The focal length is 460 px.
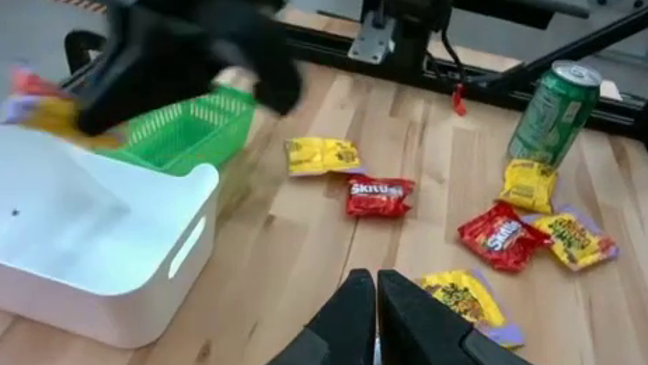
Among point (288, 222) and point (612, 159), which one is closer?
point (288, 222)

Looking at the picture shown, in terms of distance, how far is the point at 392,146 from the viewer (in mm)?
558

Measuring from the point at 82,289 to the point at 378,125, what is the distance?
40.9cm

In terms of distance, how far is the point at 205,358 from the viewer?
32.8cm

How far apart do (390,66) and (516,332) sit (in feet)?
1.414

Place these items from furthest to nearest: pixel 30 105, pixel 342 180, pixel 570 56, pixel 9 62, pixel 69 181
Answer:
pixel 9 62
pixel 570 56
pixel 342 180
pixel 69 181
pixel 30 105

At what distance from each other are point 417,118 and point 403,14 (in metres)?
0.139

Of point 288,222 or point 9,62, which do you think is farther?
point 9,62

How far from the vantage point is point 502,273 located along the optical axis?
0.424 m

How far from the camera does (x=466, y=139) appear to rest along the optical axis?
0.589 metres

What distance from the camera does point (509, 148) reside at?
563 millimetres

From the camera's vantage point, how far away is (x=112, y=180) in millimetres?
407

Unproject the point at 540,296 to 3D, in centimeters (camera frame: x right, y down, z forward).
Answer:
(19.9, 10.5, 40.6)

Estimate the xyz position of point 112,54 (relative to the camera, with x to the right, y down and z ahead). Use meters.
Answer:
(-0.120, -0.073, 0.264)

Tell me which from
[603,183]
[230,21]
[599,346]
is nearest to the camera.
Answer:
[230,21]

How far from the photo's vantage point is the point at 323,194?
47.9 centimetres

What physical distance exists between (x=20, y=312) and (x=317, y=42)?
54.6 cm

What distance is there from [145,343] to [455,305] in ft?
0.808

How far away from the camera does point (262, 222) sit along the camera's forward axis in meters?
0.439

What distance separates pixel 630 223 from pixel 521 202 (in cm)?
13.6

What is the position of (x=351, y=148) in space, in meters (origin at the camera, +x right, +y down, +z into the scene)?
(0.032, -0.040, 0.536)

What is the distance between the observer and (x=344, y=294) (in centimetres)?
9.0

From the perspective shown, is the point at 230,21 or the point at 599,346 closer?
the point at 230,21
